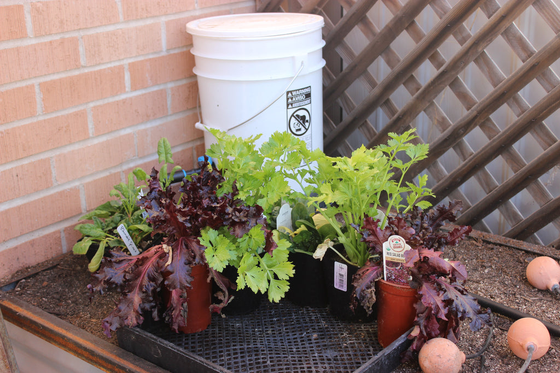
In the real world, the longest dimension of the beige brick located at 82,88 is about 18 cm.
The longest side of the bucket lid located at 255,25 is approximately 30 cm.
For the white plastic bucket located at 260,74, the width is 36 cm.
